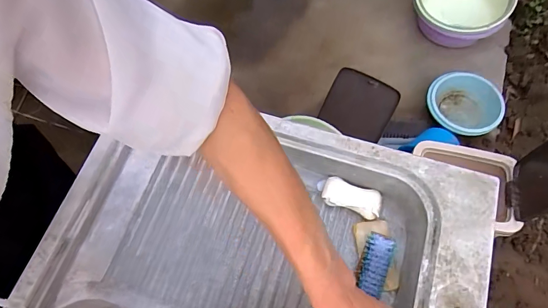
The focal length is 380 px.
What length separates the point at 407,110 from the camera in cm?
152.0

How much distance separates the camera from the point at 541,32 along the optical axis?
159.9 centimetres

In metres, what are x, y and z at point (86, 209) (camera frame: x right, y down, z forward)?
(-0.269, 0.079, 0.543)

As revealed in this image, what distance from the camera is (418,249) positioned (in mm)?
566

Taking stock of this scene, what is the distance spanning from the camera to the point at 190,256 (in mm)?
552

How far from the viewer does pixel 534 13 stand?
1.689m

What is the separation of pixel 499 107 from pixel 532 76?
0.405 meters

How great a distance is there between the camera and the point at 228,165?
1.019ft

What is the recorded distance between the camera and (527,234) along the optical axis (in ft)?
4.394

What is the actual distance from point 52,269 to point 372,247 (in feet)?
1.435

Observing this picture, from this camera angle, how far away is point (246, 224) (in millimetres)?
574

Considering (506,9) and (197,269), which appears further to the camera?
(506,9)

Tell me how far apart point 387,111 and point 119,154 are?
68.1 cm

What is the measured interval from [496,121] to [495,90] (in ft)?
0.356

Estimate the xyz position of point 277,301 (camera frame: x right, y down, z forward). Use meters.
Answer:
(0.005, 0.213, 0.547)

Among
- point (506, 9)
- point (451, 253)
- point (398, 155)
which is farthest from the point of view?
point (506, 9)

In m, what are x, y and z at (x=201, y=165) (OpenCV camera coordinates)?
(-0.113, 0.018, 0.592)

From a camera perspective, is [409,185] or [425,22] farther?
[425,22]

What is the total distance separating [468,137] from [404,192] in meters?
0.995

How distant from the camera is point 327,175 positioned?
0.606 meters

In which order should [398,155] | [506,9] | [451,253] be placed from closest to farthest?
[451,253]
[398,155]
[506,9]

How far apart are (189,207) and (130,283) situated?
13.2cm
